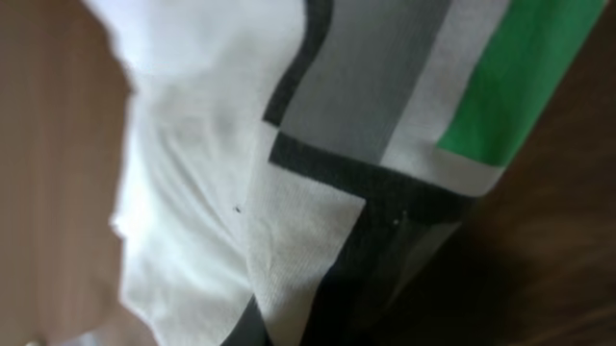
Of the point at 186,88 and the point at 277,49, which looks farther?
the point at 186,88

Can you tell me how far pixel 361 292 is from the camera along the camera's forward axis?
82 mm

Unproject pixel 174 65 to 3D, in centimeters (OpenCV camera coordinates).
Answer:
(-6.7, -5.5, 16.0)

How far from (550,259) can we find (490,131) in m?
0.033

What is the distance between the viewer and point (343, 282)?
8.2 centimetres

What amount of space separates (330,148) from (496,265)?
53 millimetres

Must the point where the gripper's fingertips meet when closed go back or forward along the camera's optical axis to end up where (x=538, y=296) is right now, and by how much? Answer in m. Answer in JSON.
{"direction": "back", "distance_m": 0.022}

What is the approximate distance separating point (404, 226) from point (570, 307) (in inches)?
1.54

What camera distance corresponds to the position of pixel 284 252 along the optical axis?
88 millimetres

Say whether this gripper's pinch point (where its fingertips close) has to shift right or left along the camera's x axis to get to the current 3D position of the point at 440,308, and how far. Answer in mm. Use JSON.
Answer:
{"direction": "right", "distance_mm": 40}

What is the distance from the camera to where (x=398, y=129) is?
3.41 inches

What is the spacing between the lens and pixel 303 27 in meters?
0.108

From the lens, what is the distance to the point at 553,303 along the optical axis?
0.235 ft

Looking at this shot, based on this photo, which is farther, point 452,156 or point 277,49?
point 277,49

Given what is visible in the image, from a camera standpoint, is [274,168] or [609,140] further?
[274,168]

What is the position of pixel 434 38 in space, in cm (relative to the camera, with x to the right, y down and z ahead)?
(3.4, -3.5, 8.1)

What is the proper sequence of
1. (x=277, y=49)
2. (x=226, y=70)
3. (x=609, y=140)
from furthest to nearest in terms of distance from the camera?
(x=226, y=70), (x=277, y=49), (x=609, y=140)

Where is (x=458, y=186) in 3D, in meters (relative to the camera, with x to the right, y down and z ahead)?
(0.041, 0.004, 0.083)

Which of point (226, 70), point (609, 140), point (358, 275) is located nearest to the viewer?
point (609, 140)

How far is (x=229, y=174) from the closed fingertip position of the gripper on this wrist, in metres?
0.071

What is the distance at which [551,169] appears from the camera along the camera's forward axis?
0.227ft

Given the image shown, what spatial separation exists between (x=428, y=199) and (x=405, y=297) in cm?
3.5

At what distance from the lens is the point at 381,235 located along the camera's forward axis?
0.084 meters

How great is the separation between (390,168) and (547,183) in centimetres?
3.5

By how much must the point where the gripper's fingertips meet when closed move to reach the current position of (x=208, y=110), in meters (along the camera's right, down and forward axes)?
(-0.046, -0.065, 0.056)

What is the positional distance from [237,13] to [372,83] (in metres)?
0.072

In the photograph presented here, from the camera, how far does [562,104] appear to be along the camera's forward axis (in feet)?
0.221
